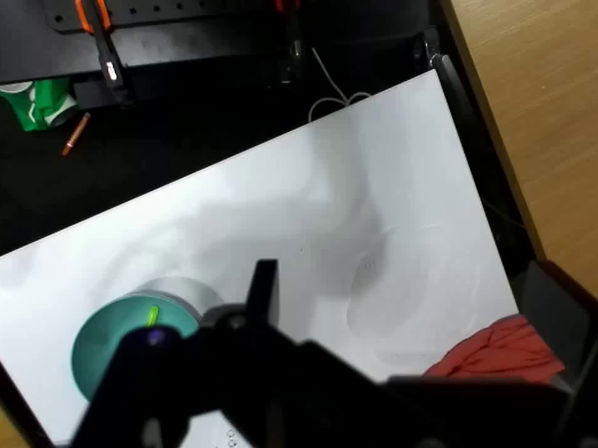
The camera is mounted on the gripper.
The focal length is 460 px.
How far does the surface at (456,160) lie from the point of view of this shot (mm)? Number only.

772

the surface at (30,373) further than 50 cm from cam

yes

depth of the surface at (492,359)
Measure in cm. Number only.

81.8

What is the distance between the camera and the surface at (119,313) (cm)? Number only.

65.4

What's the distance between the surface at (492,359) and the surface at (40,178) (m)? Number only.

1.213

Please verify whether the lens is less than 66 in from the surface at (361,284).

yes

